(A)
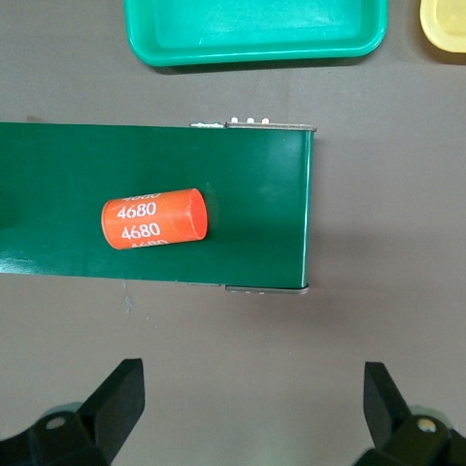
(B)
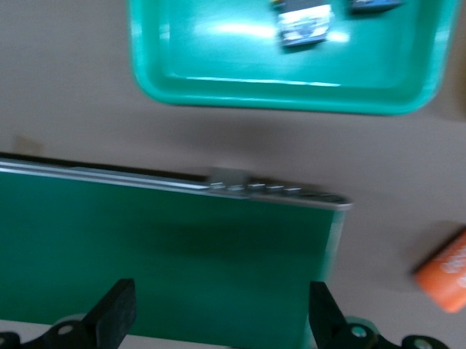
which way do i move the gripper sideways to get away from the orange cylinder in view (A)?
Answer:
right
